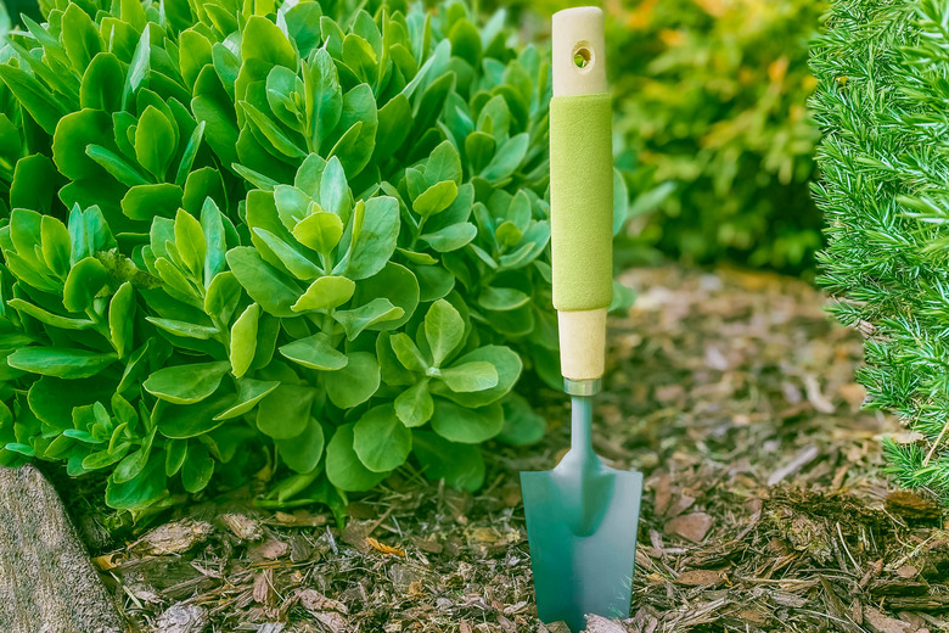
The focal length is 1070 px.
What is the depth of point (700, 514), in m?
0.607
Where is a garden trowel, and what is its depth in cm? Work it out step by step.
Location: (584, 295)
Edges: (579, 7), (579, 626)
Span in the image = 626 − 7 = 619 px
True span ≈ 30.4 cm
Distance = focal length × true span / span in the image = 1070 × 30.4 / 619 = 52.5 cm
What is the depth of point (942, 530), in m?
0.543
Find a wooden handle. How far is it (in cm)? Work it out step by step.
Location: (577, 83)
Edges: (577, 10), (580, 379)
Span in the image = √((580 − 577)² + (379 − 10)²) = 369 px
True span ≈ 17.2 cm
Distance = focal length × true span / span in the image = 1070 × 17.2 / 369 = 49.9 cm
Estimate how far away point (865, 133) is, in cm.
50.4
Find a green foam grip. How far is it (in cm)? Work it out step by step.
Location: (582, 201)
Edges: (579, 96), (582, 308)
Span in the image = √((582 − 579)² + (308 − 96)²) = 212 px
True span ≈ 10.0 cm
Distance = focal length × true span / span in the image = 1070 × 10.0 / 212 = 50.5 cm
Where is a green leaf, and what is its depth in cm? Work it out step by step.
Location: (60, 362)
Edges: (6, 359), (113, 362)
Span in the image = √((113 − 6)² + (362 − 359)²) = 107 px
True span ≈ 5.0 cm
Distance = focal length × true span / span in the image = 1070 × 5.0 / 107 = 50.0 cm
